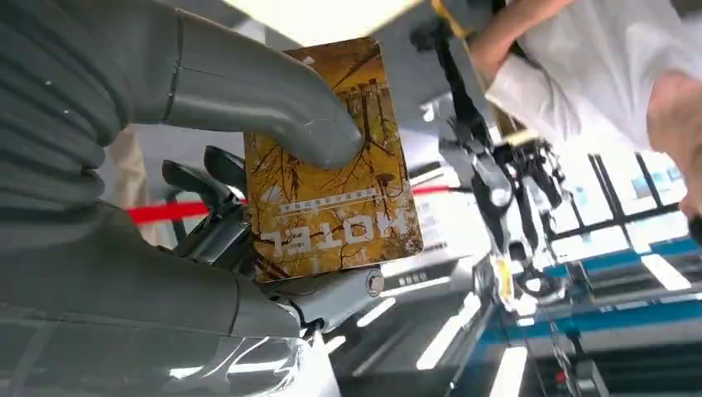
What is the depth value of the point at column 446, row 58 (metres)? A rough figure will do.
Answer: 2.1 meters
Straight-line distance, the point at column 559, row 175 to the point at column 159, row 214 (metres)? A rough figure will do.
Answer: 4.1 meters
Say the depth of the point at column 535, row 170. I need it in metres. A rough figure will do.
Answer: 3.9 meters
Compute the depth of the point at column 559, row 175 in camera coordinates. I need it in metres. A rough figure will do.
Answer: 3.9 meters
